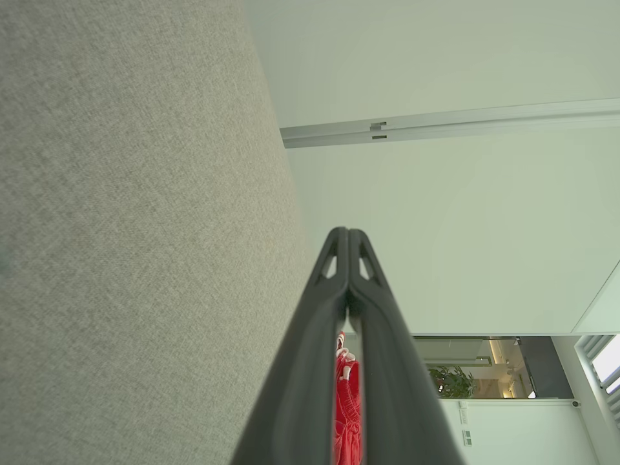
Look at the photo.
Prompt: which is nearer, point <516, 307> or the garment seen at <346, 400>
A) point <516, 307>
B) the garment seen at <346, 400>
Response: B

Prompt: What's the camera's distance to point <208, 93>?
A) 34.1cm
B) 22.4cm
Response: B

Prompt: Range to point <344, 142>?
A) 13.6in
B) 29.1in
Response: B

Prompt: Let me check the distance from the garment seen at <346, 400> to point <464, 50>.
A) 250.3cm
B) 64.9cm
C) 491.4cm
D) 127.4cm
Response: B

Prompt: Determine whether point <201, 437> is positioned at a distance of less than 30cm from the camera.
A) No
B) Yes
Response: B

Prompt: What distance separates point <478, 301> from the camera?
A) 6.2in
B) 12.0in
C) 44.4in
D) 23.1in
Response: C

